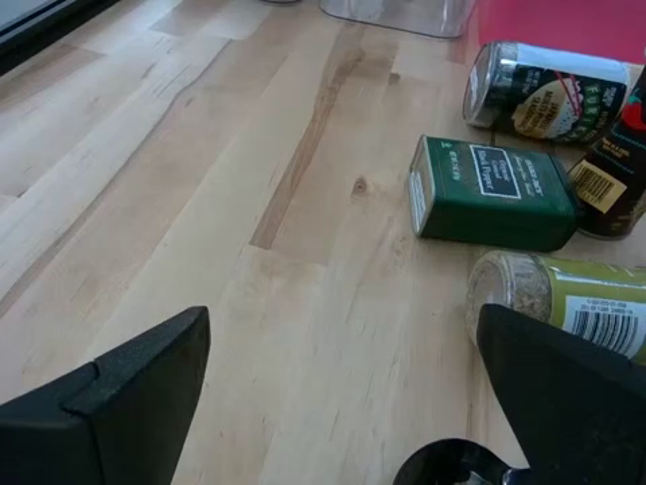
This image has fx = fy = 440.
> Figure out the distance from the fingertips to the herb jar at (599, 309).
123 mm.
